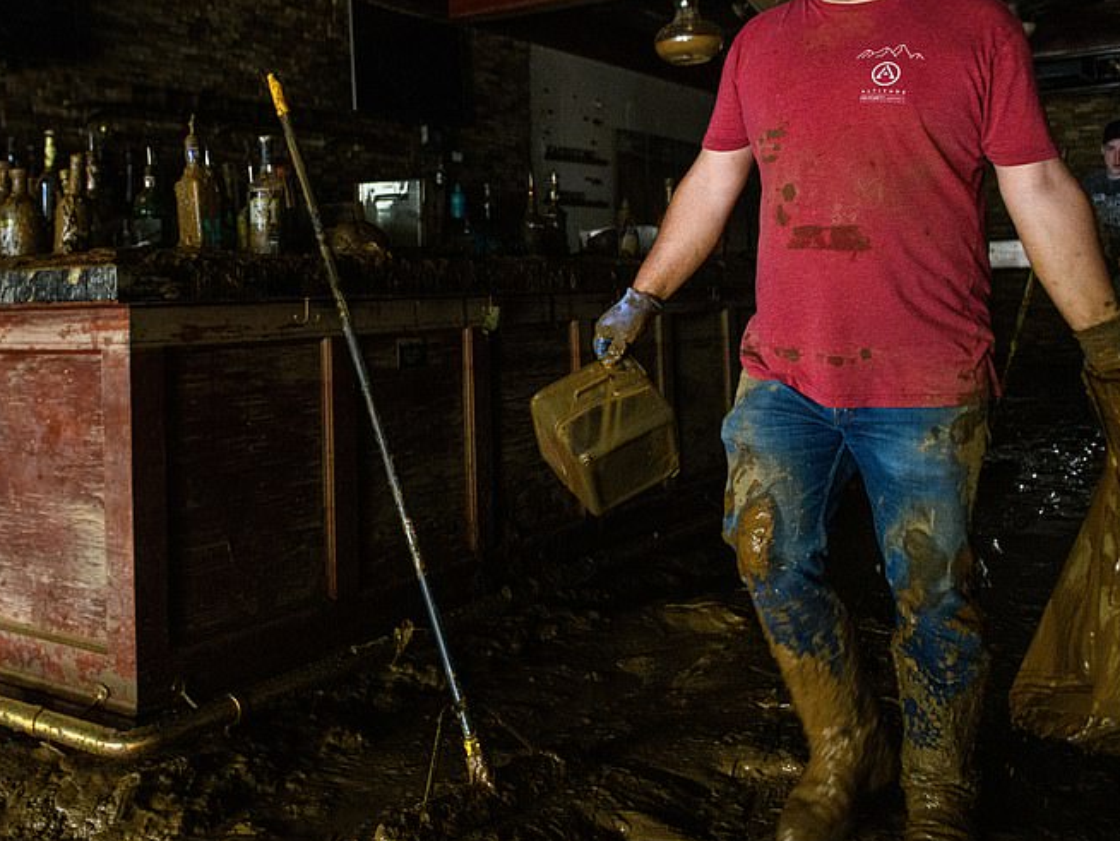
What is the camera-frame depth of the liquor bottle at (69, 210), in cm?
313.1
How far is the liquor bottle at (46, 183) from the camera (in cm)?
409.8
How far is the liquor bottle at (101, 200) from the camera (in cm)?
382.4
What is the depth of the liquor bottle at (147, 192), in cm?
338.9
